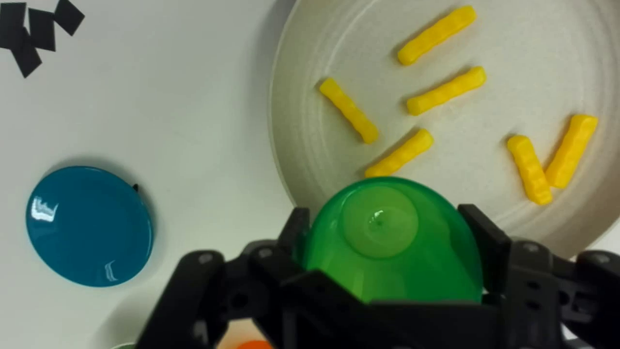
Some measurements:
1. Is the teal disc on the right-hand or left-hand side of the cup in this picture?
Left.
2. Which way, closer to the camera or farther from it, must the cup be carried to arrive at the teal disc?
Farther.
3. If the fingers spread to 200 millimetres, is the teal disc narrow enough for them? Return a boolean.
True
